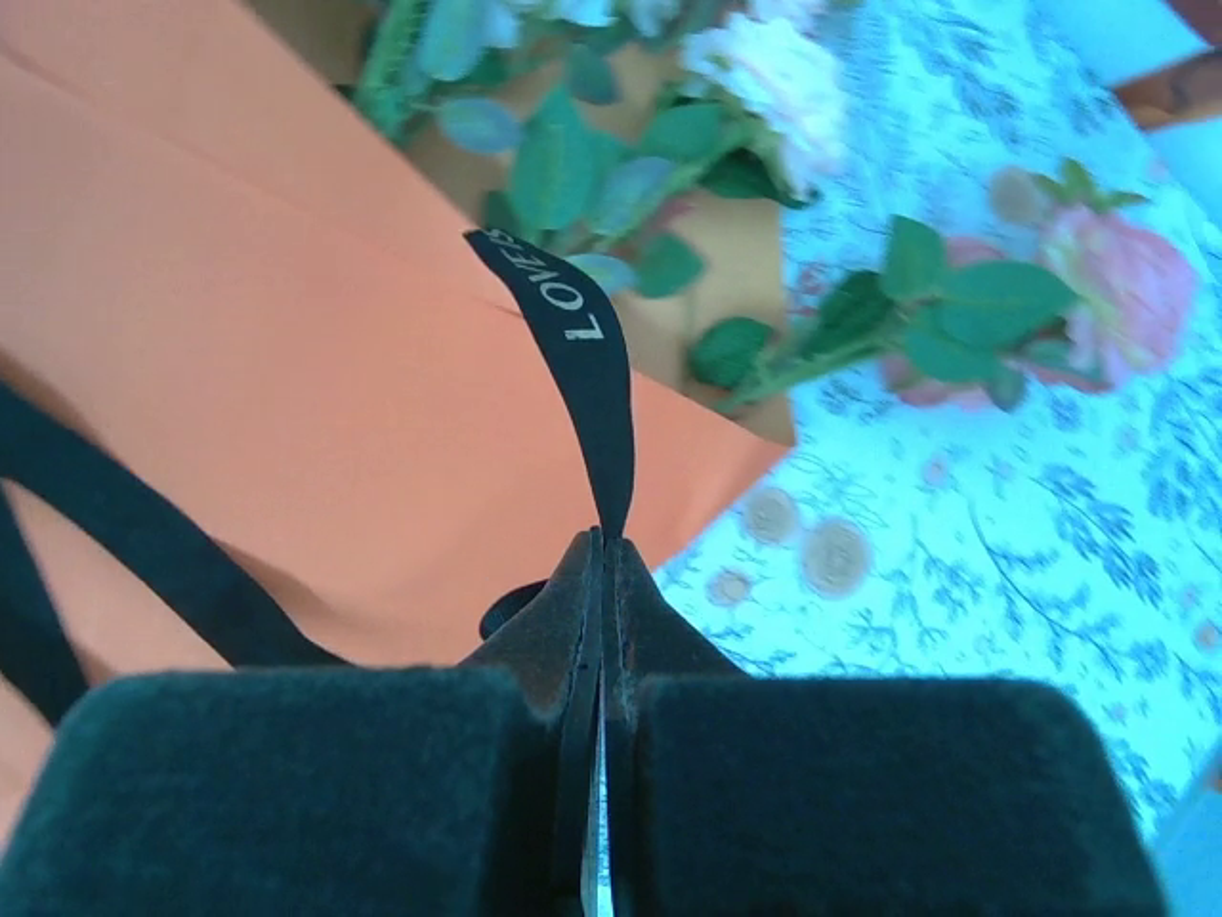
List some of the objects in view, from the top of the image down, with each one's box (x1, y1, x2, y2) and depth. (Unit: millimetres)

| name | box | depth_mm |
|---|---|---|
| white artificial flower | [680, 13, 846, 199] | 282 |
| pink artificial flower | [1041, 206, 1199, 388] | 280 |
| pink artificial flower | [880, 237, 1006, 411] | 353 |

